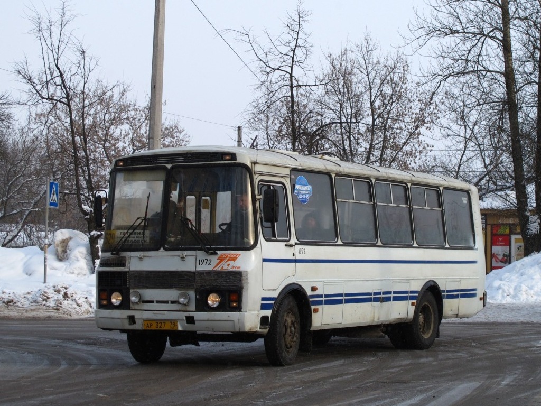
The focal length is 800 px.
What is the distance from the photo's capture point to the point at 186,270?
9.82 metres

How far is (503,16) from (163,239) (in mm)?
21271

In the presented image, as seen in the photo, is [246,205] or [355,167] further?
[355,167]

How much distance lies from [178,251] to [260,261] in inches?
40.6

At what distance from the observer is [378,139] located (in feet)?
110

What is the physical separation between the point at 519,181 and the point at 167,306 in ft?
68.3

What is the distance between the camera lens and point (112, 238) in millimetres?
10453

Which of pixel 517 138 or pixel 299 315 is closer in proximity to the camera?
pixel 299 315

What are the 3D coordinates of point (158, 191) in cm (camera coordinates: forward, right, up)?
(1030, -143, 15)

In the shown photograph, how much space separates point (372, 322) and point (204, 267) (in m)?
3.59

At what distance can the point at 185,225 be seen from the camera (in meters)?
10.0

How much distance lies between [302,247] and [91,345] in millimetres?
4281

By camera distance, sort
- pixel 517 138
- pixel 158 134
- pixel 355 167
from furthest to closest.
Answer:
pixel 517 138
pixel 158 134
pixel 355 167

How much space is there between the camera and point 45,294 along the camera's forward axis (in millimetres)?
21531

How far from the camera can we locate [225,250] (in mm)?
9758

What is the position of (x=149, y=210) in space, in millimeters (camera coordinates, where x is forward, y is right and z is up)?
(10305, -1551, -92)

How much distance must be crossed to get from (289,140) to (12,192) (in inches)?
914

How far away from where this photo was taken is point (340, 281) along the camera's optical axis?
11.5 metres

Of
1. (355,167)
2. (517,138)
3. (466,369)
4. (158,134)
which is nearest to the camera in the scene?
(466,369)

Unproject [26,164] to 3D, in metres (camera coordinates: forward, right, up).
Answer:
(49.97, -15.19, 2.39)

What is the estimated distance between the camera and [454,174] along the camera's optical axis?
32.9 meters

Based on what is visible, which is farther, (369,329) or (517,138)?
(517,138)

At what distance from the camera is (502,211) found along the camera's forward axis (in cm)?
3128
